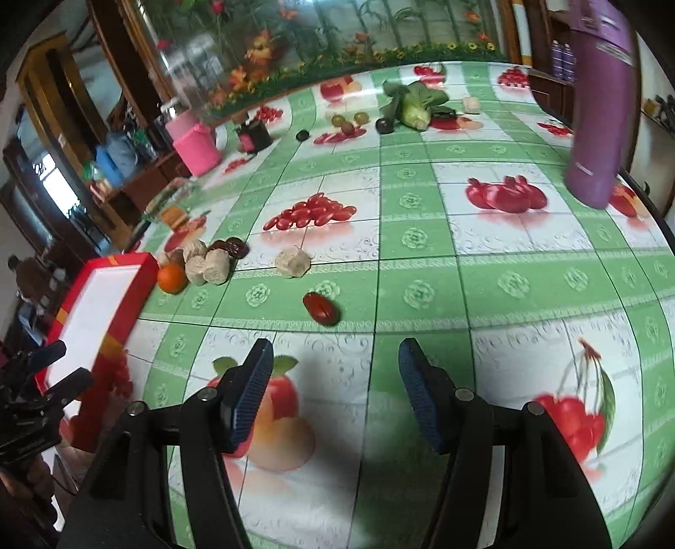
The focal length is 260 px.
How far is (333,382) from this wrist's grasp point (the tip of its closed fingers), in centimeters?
2.6

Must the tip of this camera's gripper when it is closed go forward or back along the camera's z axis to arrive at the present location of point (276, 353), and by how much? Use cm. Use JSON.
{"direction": "forward", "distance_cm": 3.4}

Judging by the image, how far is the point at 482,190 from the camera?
0.682ft

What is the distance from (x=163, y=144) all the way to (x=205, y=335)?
1.526m

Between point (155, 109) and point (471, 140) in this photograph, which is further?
point (155, 109)

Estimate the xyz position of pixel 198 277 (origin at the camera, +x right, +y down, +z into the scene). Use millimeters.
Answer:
(-131, -1, 226)

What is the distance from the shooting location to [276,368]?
0.156 m

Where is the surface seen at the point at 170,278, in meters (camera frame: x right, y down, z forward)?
(-0.167, 0.000, 0.228)

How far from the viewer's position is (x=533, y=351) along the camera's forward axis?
4.41 inches

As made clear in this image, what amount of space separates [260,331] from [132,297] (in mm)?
189

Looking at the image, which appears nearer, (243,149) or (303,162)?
(303,162)

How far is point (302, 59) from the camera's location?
92.7cm

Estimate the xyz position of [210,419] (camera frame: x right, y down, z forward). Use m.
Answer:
(-0.038, 0.044, 0.065)

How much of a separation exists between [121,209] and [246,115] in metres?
1.930

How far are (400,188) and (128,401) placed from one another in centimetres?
34.0

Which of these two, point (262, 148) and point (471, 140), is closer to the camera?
point (471, 140)

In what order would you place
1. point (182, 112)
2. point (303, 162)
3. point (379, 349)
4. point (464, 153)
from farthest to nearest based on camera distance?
1. point (182, 112)
2. point (303, 162)
3. point (464, 153)
4. point (379, 349)

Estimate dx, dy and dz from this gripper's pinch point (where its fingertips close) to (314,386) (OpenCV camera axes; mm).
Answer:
(-13, 26, 13)

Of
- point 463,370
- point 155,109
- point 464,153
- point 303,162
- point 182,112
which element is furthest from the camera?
point 155,109

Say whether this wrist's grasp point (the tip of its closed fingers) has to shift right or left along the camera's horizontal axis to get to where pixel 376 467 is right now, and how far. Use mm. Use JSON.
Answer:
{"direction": "right", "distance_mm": 20}

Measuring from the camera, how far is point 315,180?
0.965ft

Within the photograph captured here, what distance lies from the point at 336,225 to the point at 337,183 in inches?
2.95

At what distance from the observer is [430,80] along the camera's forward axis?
1.270ft

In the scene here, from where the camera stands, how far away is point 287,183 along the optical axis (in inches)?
12.18

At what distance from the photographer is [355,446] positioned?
0.377ft

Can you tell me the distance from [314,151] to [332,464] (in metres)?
0.382

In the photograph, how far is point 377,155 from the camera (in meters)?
0.294
